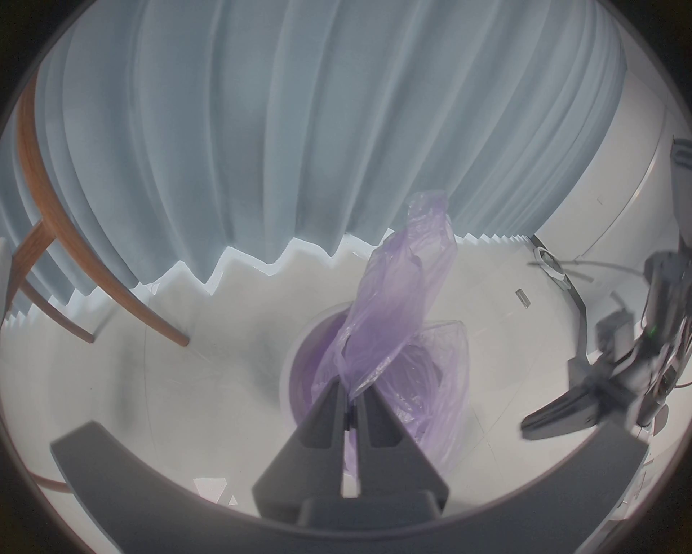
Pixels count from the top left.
camera range to the spot at pixel [486, 339]: 0.575 m.
the spot at pixel [292, 353] distance from viewpoint: 0.201 m.
which farther the spot at pixel [495, 290] vs the spot at pixel [430, 155]: The spot at pixel [495, 290].
depth to the spot at pixel [324, 260]: 0.604 m.
range to the spot at pixel [185, 294]: 0.411 m.
measured distance the spot at pixel [430, 155] to the spot at pixel [185, 294]: 0.818 m.
